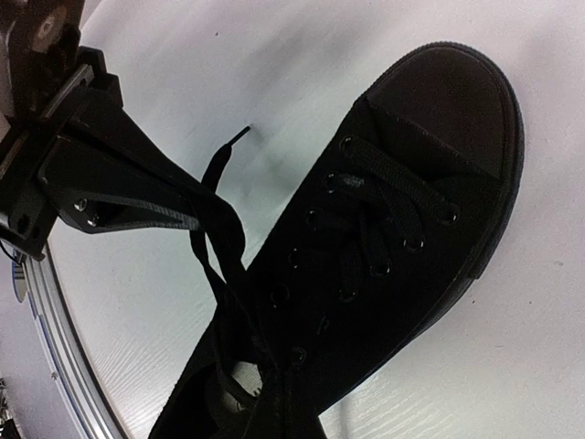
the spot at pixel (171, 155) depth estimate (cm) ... 23.1
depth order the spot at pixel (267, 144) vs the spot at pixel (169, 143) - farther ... spot at pixel (169, 143)
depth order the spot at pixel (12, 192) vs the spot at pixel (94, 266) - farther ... spot at pixel (94, 266)
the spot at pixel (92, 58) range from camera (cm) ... 12.6
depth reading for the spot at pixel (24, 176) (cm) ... 9.2
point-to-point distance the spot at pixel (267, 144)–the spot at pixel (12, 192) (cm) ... 14.4
